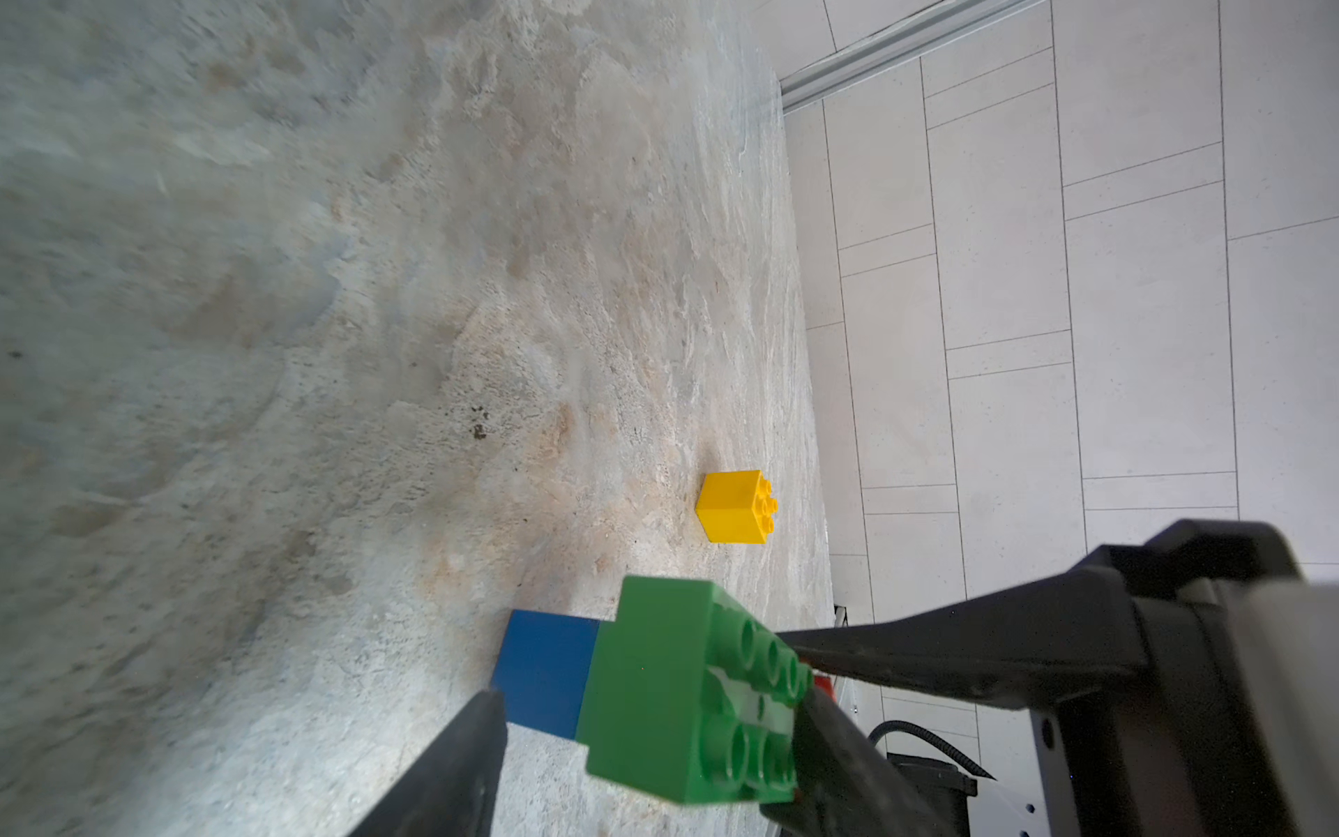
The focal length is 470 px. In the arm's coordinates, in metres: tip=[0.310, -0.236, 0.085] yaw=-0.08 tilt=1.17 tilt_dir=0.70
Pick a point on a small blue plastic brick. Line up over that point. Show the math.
Small blue plastic brick: at (547, 674)
Where the gripper would land: (650, 704)
Offset right in the picture: about 0.023 m, ignoring height (the point only appears left of the landing spot because of the viewpoint)
Offset up in the picture: about -0.003 m
Picture right, in the arm's axes = (cos(yaw), sin(yaw)) = (cos(-0.08), sin(-0.08)) = (0.997, -0.080)
Picture up, in the arm's axes = (-sin(yaw), cos(yaw)) = (0.080, 0.997)
Move = offset right * picture right + offset up * picture up = 0.023 * (0.997, -0.080) + (-0.003) * (0.080, 0.997) = (0.023, -0.005) m
Target = tip + move = (0.310, -0.236) + (0.023, -0.005) = (0.333, -0.241) m
Distance to move = sqrt(0.023^2 + (-0.005)^2) = 0.024 m
Already lined up (within 0.02 m)? 0.024 >= 0.02, so no
